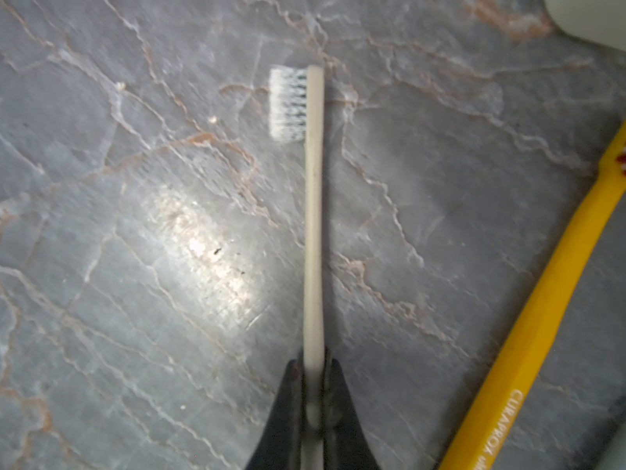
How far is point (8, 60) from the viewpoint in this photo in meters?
0.088

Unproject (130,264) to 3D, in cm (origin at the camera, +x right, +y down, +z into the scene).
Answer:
(-6.8, 1.0, 9.6)

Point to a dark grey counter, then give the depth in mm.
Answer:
[94, 203], 94 mm

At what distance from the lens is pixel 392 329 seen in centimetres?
9.8

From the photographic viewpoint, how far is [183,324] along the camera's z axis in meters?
0.099

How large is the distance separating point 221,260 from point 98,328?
2.13 inches

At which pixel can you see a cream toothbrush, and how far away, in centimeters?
[314,223], 9.2 centimeters

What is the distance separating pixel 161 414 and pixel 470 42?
0.550 ft

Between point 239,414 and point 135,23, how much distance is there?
0.136 metres

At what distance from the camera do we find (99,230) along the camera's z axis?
0.095m

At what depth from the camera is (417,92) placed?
88 millimetres

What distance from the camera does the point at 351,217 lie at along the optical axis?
93 mm

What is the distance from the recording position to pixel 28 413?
0.340 feet

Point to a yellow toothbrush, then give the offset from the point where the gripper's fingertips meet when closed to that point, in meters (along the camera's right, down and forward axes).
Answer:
(540, 304), offset (0.078, -0.026, -0.005)

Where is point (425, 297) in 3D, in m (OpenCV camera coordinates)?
(0.041, 0.021, 0.096)

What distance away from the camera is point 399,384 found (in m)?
0.100
